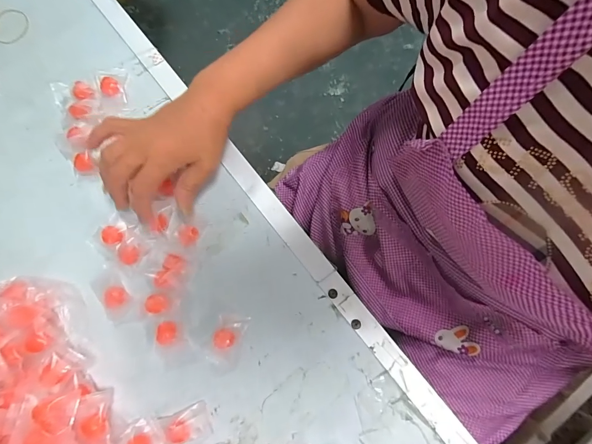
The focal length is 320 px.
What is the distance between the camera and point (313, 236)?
1.431 feet

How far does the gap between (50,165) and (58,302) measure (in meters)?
0.159

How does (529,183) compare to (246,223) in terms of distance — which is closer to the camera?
(529,183)

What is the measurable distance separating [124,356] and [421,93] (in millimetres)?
378

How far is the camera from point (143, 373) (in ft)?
1.075

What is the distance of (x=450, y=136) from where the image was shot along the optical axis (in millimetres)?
230

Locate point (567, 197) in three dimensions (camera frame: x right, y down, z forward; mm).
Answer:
(171, -15, 200)

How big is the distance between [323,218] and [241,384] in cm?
22.1

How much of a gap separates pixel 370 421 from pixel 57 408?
0.289 meters

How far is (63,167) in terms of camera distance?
1.221 ft

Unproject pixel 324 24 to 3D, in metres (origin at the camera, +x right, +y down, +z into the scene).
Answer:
(0.029, -0.202, 0.326)

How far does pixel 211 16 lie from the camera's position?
3.911ft

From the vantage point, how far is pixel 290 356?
1.085ft

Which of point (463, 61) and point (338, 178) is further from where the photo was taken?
point (338, 178)

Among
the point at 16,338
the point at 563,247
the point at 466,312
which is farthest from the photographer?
the point at 466,312

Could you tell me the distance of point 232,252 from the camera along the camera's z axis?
0.350 m

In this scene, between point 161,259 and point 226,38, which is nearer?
point 161,259

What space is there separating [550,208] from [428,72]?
132 mm

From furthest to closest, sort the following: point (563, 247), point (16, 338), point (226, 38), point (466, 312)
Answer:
point (226, 38) > point (466, 312) > point (16, 338) > point (563, 247)

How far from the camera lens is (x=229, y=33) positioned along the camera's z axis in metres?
1.166

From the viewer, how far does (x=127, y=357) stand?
333 millimetres

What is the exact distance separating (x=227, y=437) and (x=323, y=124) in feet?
3.075

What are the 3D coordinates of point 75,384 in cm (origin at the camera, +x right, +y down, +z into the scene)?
(-20.9, 15.4, 30.3)
